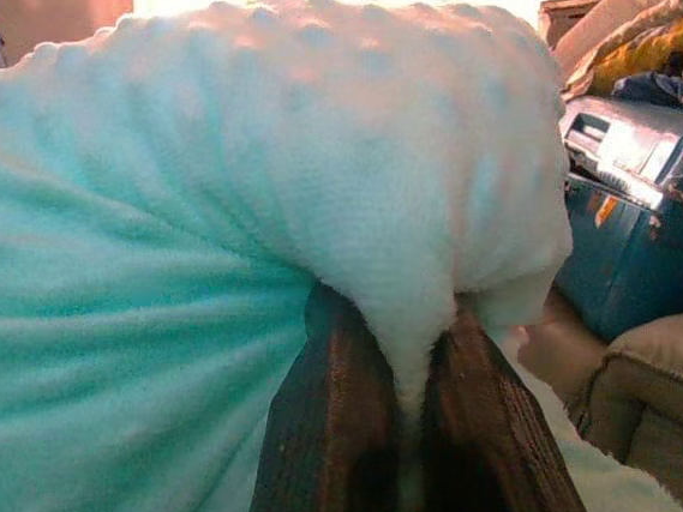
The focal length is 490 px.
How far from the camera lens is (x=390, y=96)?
0.08 m

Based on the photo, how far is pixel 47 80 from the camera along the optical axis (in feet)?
0.37

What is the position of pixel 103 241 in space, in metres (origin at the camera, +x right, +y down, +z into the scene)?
(-0.045, -0.003, 0.093)

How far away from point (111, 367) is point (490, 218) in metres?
0.07

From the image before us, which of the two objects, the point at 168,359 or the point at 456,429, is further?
the point at 168,359

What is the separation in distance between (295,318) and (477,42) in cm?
6.6

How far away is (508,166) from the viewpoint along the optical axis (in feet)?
0.29

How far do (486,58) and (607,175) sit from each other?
672mm

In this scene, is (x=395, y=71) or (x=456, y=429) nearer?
(x=456, y=429)

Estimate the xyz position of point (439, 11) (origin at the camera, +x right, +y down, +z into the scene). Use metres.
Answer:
(0.021, -0.053, 0.107)

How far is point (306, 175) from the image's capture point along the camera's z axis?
0.08 metres

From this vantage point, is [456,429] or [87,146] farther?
[87,146]

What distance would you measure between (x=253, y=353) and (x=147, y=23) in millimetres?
79

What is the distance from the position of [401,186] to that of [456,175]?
1.0 cm

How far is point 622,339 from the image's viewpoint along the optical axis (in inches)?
19.69

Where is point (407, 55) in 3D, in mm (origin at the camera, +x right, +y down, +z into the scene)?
(12, -37, 90)

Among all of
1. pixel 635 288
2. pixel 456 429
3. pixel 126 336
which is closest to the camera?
pixel 456 429

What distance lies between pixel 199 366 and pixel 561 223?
0.08 metres

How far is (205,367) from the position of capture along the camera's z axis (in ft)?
0.29

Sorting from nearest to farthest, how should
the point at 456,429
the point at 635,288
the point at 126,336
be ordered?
the point at 456,429
the point at 126,336
the point at 635,288

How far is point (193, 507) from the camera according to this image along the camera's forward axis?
78mm

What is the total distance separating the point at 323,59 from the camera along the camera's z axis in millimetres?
88

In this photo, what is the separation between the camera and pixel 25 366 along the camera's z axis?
0.08m
